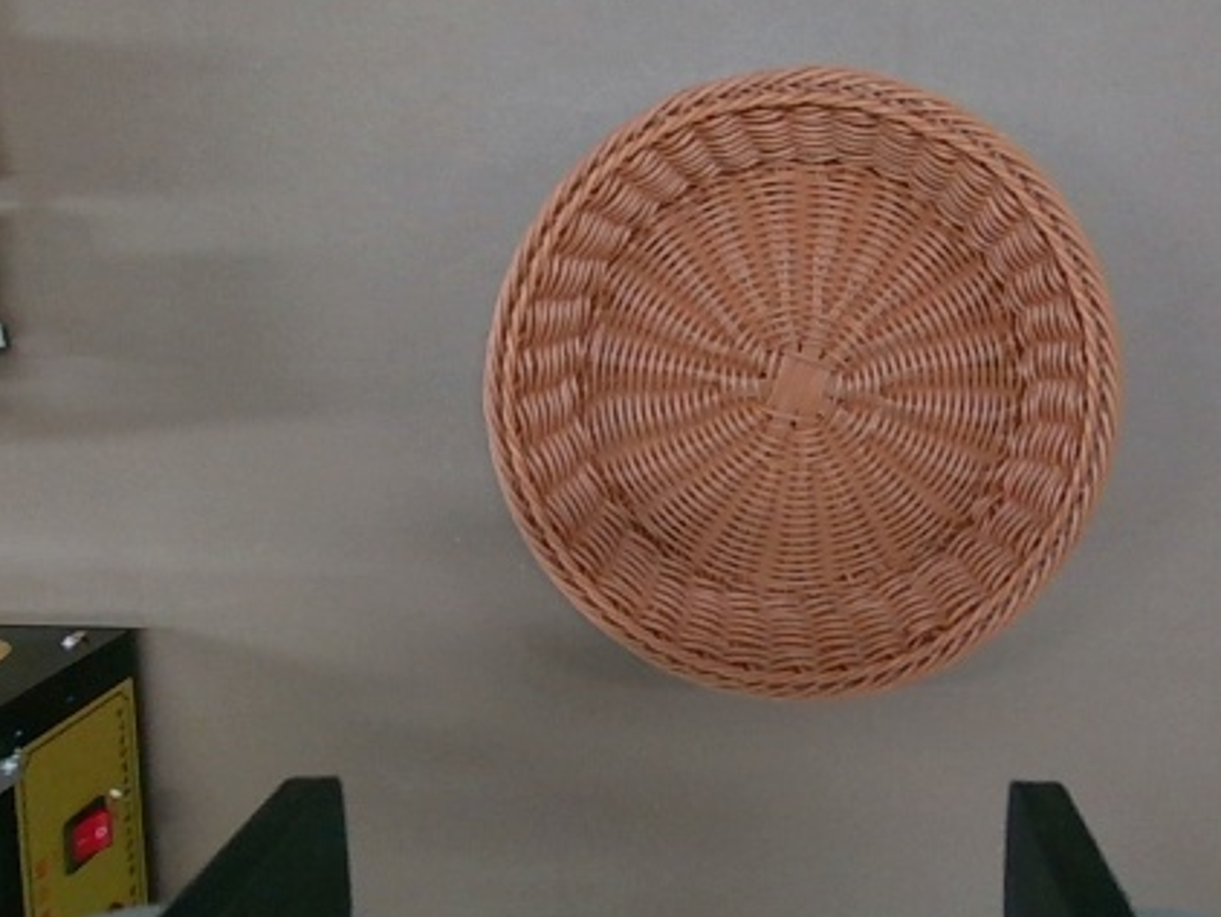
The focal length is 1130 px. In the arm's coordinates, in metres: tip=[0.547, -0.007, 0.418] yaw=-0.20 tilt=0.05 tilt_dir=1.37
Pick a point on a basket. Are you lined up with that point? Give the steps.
Basket: at (805, 380)
Spot straight below the gripper: (740, 447)
Error right in the image ≈ 0.032 m
Error up in the image ≈ 0.034 m
Image right, in the arm's axes = (cos(yaw), sin(yaw)) = (cos(-0.20), sin(-0.20)) = (0.980, -0.199)
Image up, in the arm's axes = (-sin(yaw), cos(yaw)) = (0.199, 0.980)
Move = error right × image right + error up × image up = 0.032 × (0.980, -0.199) + 0.034 × (0.199, 0.980) = (0.038, 0.027) m
New position = tip + move = (0.547, -0.007) + (0.038, 0.027) = (0.585, 0.020) m
Length of the move = √(0.038² + 0.027²) = 0.047 m
Lined up (within 0.02 m)? 0.047 ≥ 0.02, so no
